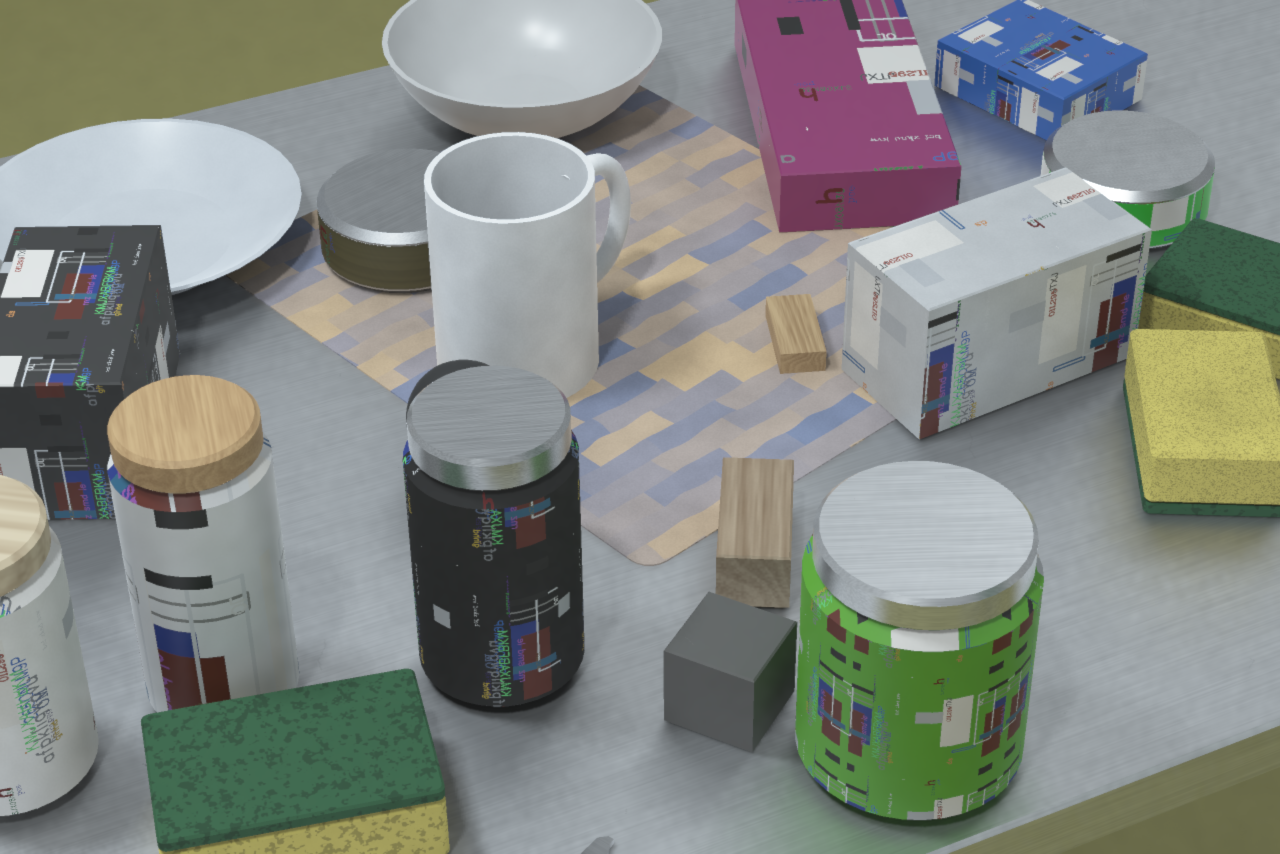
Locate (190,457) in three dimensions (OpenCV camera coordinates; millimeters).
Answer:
(-161, 11, 893)

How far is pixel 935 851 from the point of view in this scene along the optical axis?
0.925m

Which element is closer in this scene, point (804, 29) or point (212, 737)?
point (212, 737)

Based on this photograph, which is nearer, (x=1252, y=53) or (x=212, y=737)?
(x=212, y=737)

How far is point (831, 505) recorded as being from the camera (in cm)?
91.0

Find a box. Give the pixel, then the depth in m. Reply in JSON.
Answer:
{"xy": [78, 353], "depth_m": 1.052}

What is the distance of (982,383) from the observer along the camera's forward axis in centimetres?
112.0

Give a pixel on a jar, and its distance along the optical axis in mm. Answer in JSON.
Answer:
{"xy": [495, 535], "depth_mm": 925}

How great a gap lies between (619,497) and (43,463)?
0.247 m

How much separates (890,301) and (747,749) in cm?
23.6

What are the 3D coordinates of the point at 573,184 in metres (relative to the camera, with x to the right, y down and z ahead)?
(-0.030, -0.110, 1.135)

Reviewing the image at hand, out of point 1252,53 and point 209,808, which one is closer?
point 209,808

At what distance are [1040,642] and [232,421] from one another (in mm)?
341

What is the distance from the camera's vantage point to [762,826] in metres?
0.936

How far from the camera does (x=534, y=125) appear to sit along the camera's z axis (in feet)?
4.199

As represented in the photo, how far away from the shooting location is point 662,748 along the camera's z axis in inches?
38.12

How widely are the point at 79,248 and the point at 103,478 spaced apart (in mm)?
115

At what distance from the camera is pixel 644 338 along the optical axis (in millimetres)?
1182

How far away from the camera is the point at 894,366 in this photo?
3.661 feet
